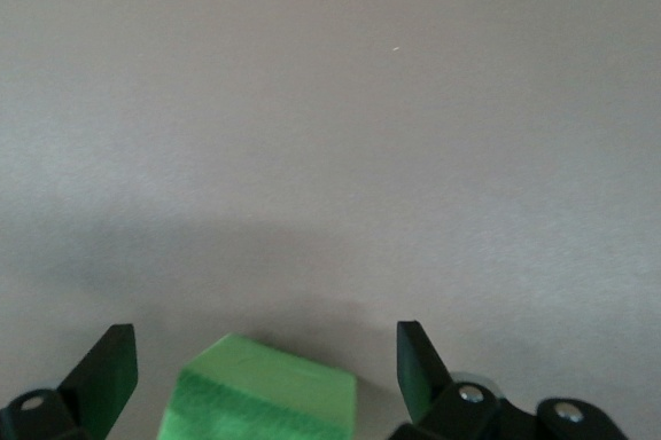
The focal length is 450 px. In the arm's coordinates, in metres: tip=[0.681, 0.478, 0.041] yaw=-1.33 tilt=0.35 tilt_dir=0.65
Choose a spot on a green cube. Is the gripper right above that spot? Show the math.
Green cube: pixel (261, 389)
Going straight down, the gripper lands at: (286, 314)
Gap right in the image ≈ 0.000 m
Gap up in the image ≈ -0.018 m
Image right, in the arm's axes = (cos(yaw), sin(yaw)) = (cos(-1.33), sin(-1.33)) = (0.238, -0.971)
Image up, in the arm's axes = (-sin(yaw), cos(yaw)) = (0.971, 0.238)
Move = gap right × image right + gap up × image up = 0.000 × (0.238, -0.971) + (-0.018) × (0.971, 0.238) = (-0.017, -0.004) m
Goal = tip + move = (0.681, 0.478) + (-0.017, -0.004) = (0.664, 0.474) m
Length of the move = √((-0.017)² + (-0.004)²) = 0.017 m
Lined up (within 0.02 m)? 0.017 < 0.02, so yes
